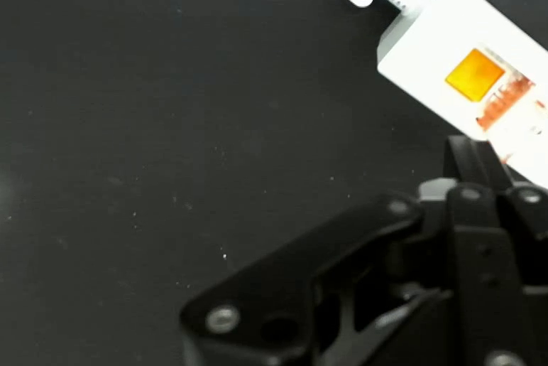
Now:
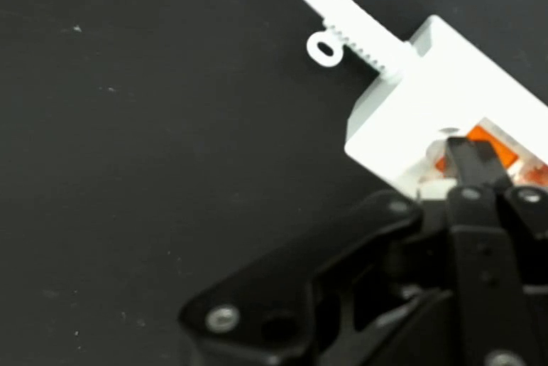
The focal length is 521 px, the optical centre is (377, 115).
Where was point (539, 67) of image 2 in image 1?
[519, 7]
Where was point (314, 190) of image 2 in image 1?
[344, 104]
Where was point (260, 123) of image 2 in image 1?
[304, 51]
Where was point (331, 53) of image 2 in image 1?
out of view
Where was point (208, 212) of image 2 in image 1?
[260, 123]
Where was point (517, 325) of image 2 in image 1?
on the gripper
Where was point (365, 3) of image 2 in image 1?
out of view
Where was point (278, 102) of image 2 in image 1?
[318, 35]
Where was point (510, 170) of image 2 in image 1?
[495, 82]
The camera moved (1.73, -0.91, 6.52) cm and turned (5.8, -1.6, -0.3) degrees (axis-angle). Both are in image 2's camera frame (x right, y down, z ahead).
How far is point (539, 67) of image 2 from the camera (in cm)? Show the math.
In image 1: (519, 7)
Lens distortion: small
Without the rotation = (519, 7) rotated by (-5.8, 1.6, 0.3) degrees = (533, 61)
Shift in x = 533 - 539 = -6 px, too small to triangulate
Estimated depth: about 19.8 cm
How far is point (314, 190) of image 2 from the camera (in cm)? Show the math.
In image 1: (344, 104)
Lens distortion: small
Without the rotation = (344, 104) rotated by (-5.8, 1.6, 0.3) degrees = (358, 157)
Shift in x = 358 - 314 = 44 px
Pixels from centre = 358 - 377 = -19 px
Depth = (focal length * move right - pixels from centre * move ahead) / shift = (521 * 1.73 - (-19) * 6.52) / 44 = (901.33 - (-123.88)) / 44 = 1025.21 / 44 = 23.3 cm
